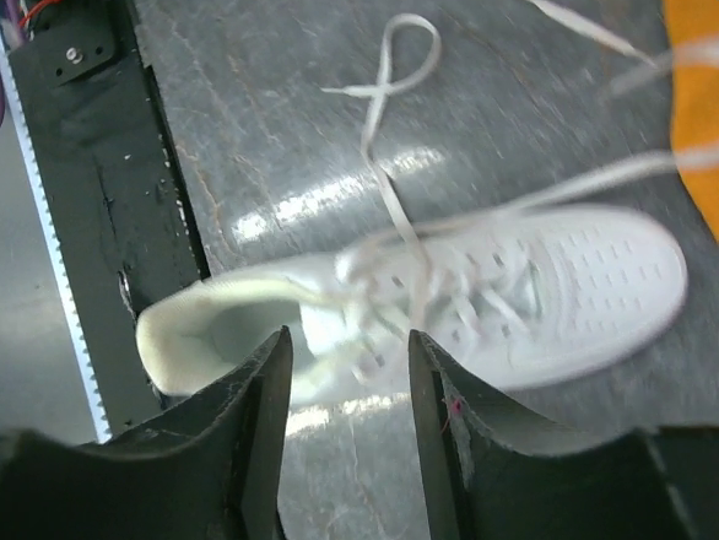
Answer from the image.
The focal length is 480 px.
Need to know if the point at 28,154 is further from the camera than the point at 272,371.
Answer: yes
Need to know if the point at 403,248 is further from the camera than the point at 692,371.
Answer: no
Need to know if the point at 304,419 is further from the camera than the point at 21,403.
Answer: no
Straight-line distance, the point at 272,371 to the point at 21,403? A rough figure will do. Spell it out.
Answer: thirty-nine centimetres
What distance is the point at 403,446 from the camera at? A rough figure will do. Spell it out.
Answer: thirty-two centimetres
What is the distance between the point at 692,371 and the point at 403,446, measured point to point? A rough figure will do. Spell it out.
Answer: eighteen centimetres
